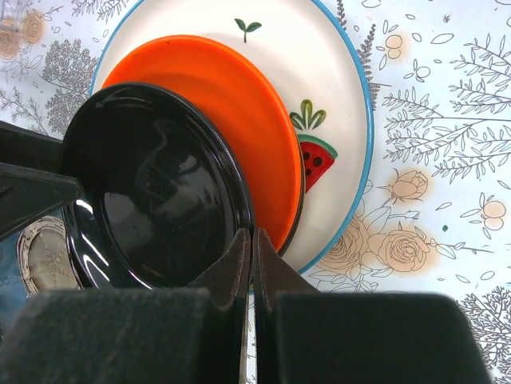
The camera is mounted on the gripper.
Prompt: How big is the sideways gap from the hand to the watermelon slice, and which way in cm?
Response: right: 3.8 centimeters

Prompt: Should the TCP slide left or right to align with the orange-red plate at (196,67)?
Response: left

Prompt: What's the sideways correction so the jaws line up with the dark plate at (165,206) in cm?
Response: left: 5.1 centimeters

Prompt: Are the gripper and the wider white plate at (299,46) aligned to within 2 centimeters? Write 1 for yes and 0 for no.
Response: 0

